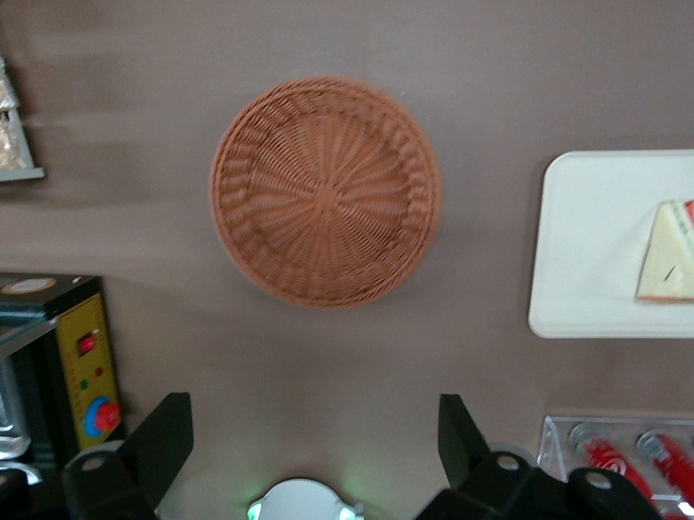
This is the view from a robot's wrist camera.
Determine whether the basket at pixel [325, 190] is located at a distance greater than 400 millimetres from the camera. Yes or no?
Yes.

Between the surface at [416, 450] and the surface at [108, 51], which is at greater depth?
The surface at [416, 450].

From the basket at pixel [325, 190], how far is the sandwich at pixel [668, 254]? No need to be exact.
485 millimetres.

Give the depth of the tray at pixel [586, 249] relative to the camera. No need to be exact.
587 millimetres.

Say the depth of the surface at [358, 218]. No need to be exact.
578 millimetres.

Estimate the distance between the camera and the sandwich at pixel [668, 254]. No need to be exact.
583 millimetres.

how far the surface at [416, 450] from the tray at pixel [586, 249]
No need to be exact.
412 millimetres.

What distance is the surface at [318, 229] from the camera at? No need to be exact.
585 millimetres.

